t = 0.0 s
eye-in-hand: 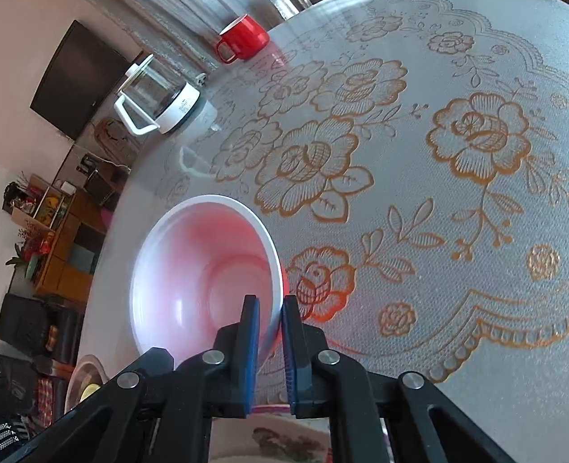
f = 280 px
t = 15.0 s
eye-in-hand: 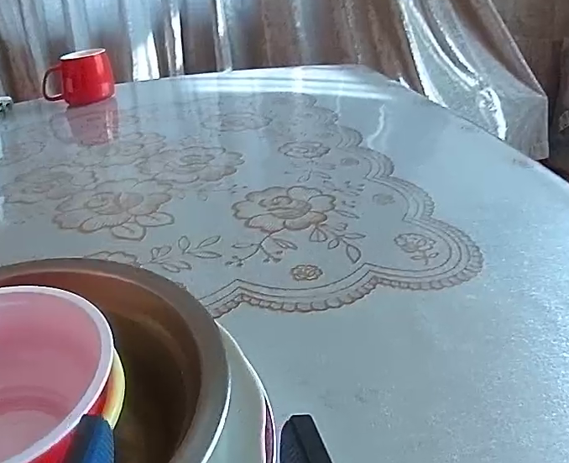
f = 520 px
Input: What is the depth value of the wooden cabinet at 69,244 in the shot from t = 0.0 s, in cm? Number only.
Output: 213.9
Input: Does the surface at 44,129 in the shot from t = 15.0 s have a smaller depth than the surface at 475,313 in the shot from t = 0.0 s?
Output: Nope.
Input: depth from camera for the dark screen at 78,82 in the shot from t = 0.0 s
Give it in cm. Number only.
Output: 145.5
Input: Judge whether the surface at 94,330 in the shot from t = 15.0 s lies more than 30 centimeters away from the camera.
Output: Nope.
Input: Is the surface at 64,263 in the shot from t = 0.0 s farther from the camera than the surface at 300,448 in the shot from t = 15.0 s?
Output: Yep.
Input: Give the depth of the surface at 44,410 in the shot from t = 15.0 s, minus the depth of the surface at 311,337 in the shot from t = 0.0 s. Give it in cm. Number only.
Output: 11.2
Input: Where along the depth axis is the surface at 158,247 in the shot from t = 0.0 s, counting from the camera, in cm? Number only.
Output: 17.6
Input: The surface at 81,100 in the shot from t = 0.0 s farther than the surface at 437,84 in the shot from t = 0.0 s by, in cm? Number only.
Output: 139.0
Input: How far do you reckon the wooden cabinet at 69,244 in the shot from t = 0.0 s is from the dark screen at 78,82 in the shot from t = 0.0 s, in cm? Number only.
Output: 156.9
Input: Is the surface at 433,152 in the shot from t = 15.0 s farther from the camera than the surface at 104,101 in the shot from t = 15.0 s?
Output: Nope.
